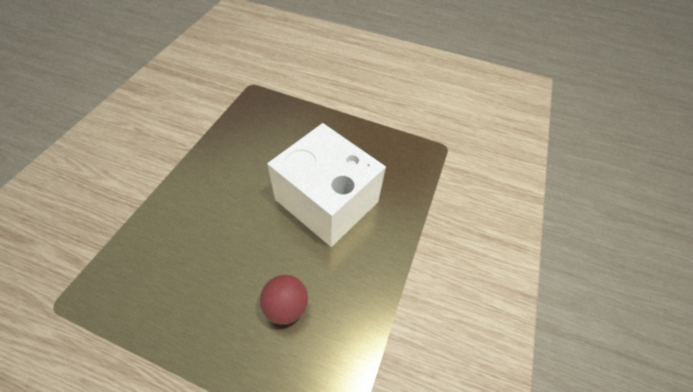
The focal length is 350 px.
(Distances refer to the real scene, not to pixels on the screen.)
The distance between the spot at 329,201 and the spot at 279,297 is 116 millimeters.
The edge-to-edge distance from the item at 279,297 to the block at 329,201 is 65 millimeters.
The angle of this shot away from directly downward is 34°.
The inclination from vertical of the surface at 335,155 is 90°.
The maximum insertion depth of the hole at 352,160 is 12 millimeters.
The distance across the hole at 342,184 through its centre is 28 millimeters.
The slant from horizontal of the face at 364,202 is 90°.
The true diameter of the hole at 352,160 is 17 millimeters.
